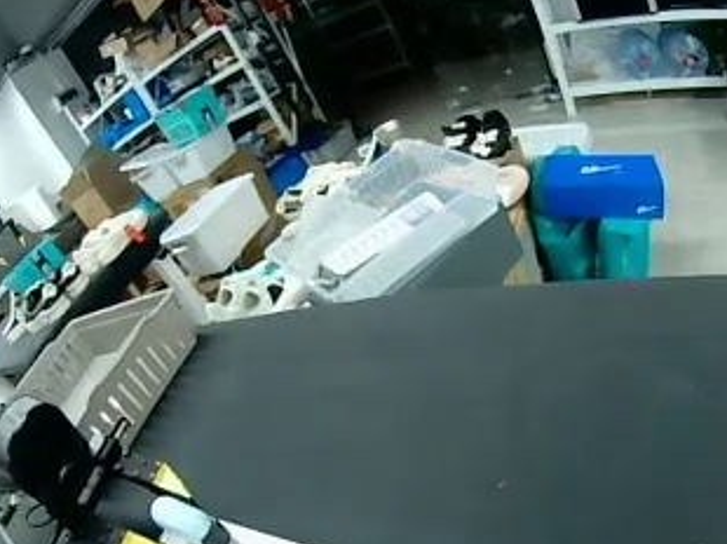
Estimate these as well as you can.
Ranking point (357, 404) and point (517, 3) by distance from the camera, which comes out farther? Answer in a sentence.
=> Point (517, 3) lies farther out.
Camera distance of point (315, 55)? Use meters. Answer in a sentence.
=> I'd estimate 3.85 metres.
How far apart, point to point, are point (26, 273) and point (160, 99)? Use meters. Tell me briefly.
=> Around 2.70 metres.
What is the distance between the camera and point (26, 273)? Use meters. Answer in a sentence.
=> Point (26, 273) sits about 1.83 metres away.
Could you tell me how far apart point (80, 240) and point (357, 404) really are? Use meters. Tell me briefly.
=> About 3.80 metres apart.
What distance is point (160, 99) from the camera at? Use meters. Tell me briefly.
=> 4.03 metres from the camera.
